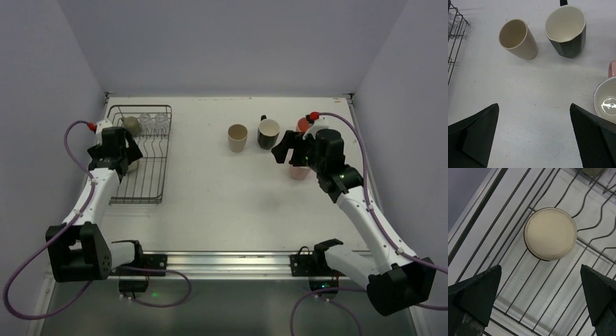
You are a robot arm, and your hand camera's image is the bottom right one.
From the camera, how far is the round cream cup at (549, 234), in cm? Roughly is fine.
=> It's about 16 cm away.
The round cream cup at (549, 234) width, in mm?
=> roughly 63 mm
